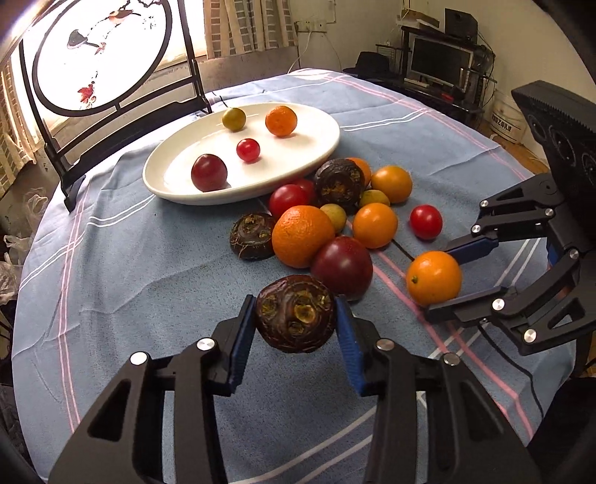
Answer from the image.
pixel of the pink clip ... not in this picture
blue striped cloth position in the image ... <130, 260>
dark brown wrinkled fruit position in the image ... <294, 318>
